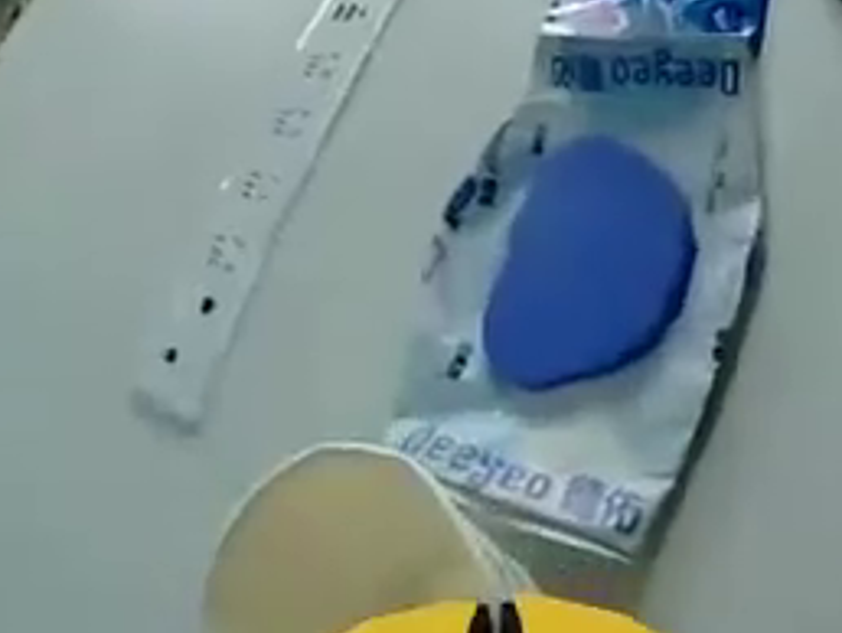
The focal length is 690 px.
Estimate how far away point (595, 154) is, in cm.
28.1
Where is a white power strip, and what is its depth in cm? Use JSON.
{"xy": [184, 354], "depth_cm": 32.6}
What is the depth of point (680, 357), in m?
0.24
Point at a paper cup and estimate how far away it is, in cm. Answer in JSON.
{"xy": [350, 533], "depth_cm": 13.1}
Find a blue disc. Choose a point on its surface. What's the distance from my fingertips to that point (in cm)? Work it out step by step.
Where the fingertips would meet: at (484, 561), depth ~ 12.4 cm
Blue disc: at (589, 295), depth ~ 25.5 cm
Ahead = object depth - fingertip depth = 25.5 - 12.4 = 13.1 cm
Right of the fingertips ~ 3.6 cm
Down from the fingertips ~ -5.0 cm
Straight-line distance = sqrt(ahead**2 + right**2 + down**2) = sqrt(13.1**2 + 3.6**2 + (-5.0)**2) = 14.5 cm
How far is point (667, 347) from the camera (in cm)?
24.1
